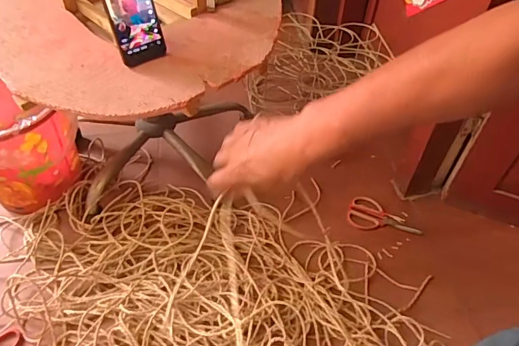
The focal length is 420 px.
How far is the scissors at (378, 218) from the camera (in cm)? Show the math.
Edges: (347, 220), (422, 231)
Actual size across the view ≈ 17.6 cm
Size in the image = sqrt((422 - 347)^2 + (231 - 220)^2) = 76 px
Distance from the camera = focal length * actual size / size in the image = 420 * 17.6 / 76 = 97.3 cm
